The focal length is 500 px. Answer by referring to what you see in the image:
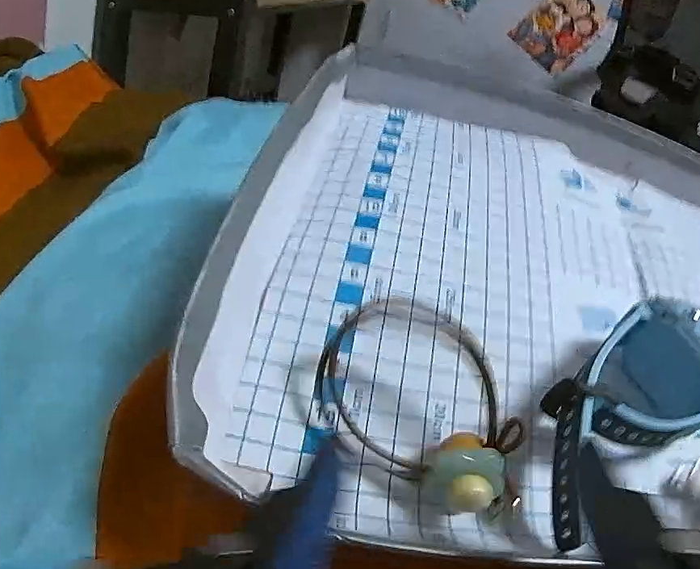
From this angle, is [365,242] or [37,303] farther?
[37,303]

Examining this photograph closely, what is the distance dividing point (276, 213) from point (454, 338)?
0.09 metres

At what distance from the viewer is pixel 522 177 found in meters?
0.25

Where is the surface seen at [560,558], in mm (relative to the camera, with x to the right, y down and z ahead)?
(53, 73, 110)

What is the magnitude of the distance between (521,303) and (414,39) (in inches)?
76.74

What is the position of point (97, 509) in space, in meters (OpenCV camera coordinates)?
(-0.105, 0.084, 0.164)

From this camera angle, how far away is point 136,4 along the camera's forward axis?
846 millimetres

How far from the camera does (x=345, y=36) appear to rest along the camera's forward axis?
6.054 feet

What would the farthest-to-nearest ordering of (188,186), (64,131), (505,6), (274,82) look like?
(274,82), (505,6), (64,131), (188,186)

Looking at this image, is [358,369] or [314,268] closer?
[358,369]

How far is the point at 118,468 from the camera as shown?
17.0cm

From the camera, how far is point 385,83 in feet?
0.92

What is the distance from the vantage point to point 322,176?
0.23 metres

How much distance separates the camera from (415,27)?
1826 millimetres

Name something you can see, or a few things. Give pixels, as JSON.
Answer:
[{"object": "brown hair tie", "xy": [408, 381]}]

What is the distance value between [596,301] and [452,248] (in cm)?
6.9

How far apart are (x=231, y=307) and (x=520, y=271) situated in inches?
4.79

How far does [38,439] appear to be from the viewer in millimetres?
192
